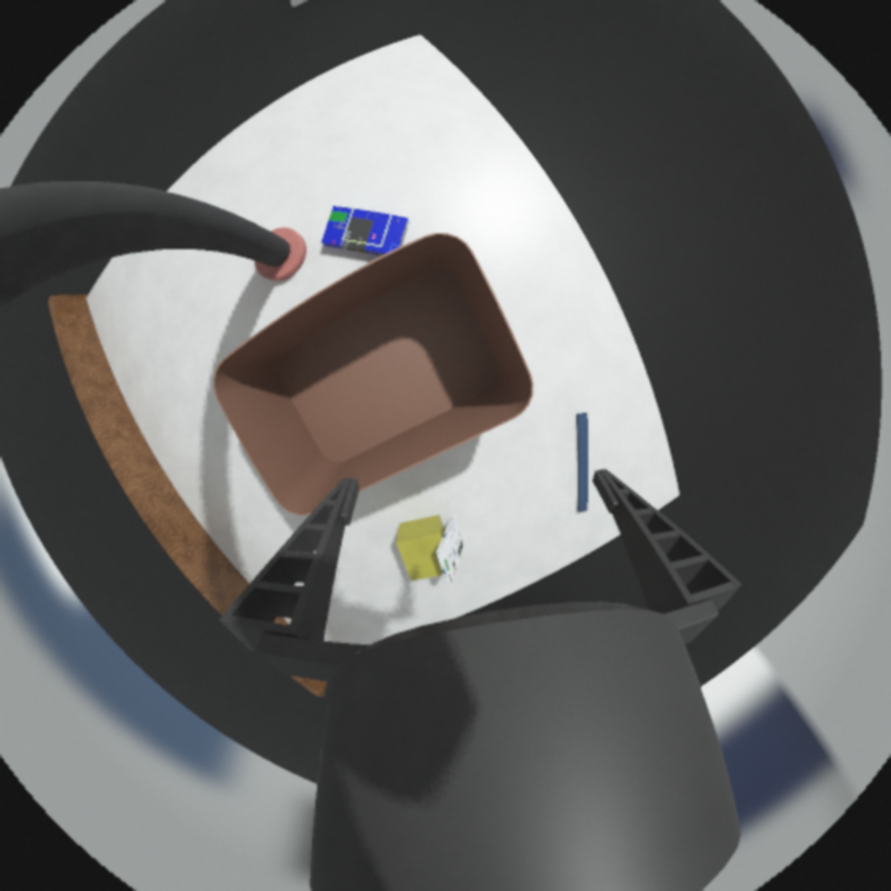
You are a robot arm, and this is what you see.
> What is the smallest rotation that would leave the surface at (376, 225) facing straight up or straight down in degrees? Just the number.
0
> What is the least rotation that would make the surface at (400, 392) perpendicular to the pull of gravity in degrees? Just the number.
0
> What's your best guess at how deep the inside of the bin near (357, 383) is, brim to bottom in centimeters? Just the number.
18
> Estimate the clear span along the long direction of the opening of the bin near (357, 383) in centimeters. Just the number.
32
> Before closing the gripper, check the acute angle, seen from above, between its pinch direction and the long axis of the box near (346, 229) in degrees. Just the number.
17
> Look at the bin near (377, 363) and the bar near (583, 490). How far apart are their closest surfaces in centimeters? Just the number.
14
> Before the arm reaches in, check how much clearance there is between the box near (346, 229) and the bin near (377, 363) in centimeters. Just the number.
4
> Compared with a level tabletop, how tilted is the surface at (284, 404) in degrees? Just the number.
89
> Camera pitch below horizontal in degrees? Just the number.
72
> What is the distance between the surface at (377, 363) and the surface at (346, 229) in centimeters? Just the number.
22
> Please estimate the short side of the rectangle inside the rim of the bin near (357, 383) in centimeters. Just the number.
21
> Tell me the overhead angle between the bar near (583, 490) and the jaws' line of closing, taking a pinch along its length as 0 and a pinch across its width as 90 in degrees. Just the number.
83
